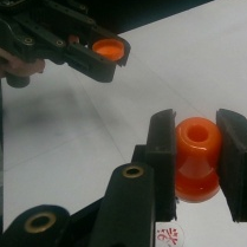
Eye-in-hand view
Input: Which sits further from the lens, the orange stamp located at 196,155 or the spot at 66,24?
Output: The spot at 66,24 is farther.
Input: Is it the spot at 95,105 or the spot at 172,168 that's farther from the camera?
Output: the spot at 95,105
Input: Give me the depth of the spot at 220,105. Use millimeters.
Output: About 260 mm from the camera.
